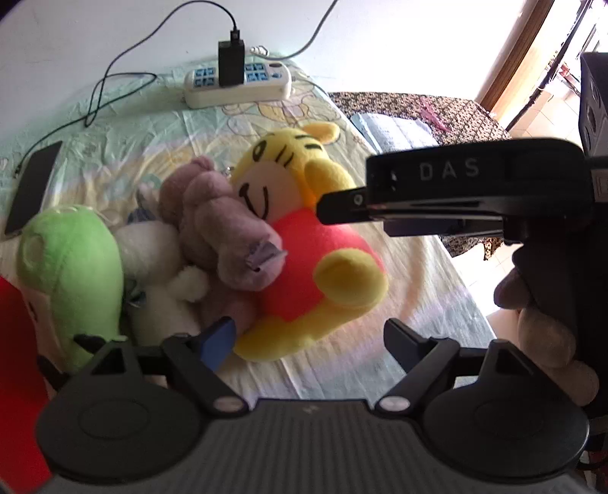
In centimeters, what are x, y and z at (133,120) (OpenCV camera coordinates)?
(-26.2, -19.3, 31.9)

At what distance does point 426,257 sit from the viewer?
11.84 inches

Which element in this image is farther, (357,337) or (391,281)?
(391,281)

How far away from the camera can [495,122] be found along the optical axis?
0.912 m

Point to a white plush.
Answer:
[159, 274]

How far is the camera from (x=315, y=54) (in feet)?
1.663

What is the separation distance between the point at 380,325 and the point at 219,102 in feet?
1.179

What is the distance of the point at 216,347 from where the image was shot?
0.353ft

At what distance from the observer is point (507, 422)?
0.044 meters

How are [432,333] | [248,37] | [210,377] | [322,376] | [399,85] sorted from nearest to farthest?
[210,377] → [322,376] → [432,333] → [248,37] → [399,85]

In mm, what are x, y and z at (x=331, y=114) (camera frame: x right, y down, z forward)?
(29, -213, 399)

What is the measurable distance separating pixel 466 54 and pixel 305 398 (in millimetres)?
990

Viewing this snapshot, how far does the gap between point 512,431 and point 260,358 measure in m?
0.167

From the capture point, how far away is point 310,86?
1.391 ft

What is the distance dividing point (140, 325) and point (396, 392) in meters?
0.175

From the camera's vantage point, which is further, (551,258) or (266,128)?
(266,128)

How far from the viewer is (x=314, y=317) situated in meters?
0.174

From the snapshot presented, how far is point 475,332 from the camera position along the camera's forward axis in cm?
26.6
